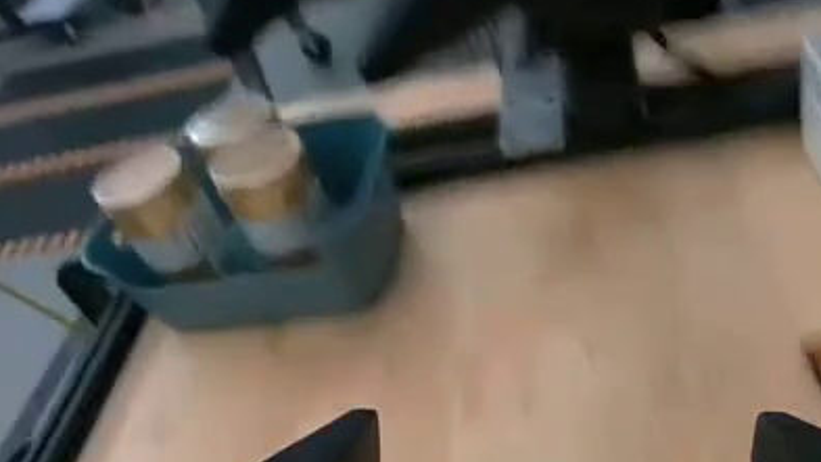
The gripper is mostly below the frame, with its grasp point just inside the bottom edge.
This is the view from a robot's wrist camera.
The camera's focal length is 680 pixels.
Would the tool's pointing direction hit within 2 inches of the teal bin at [339, 279]?
A) No
B) Yes
-> A
Teleop check — nudging the hand 17 inches forward, would it still be short of the teal bin at [339, 279]?
A) Yes
B) No
-> B
